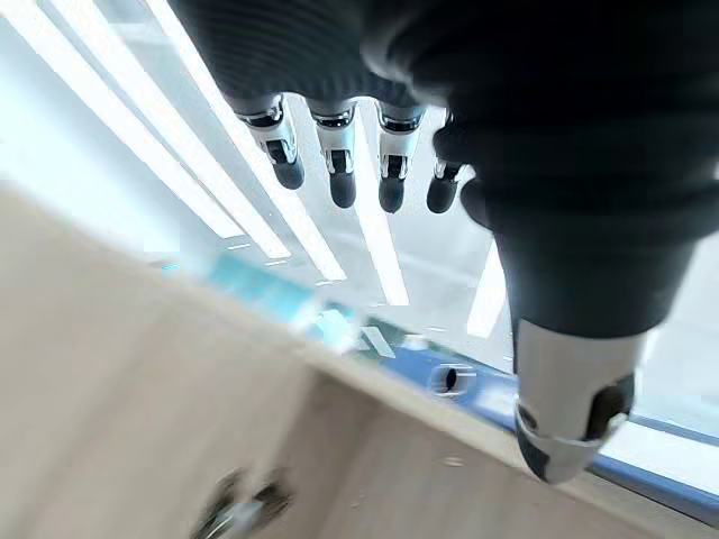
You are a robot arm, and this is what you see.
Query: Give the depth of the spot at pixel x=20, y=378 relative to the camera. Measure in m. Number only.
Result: 0.141
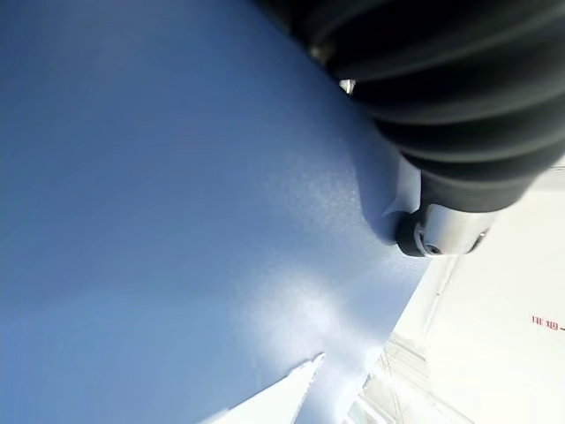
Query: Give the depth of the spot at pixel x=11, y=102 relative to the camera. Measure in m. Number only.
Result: 0.041
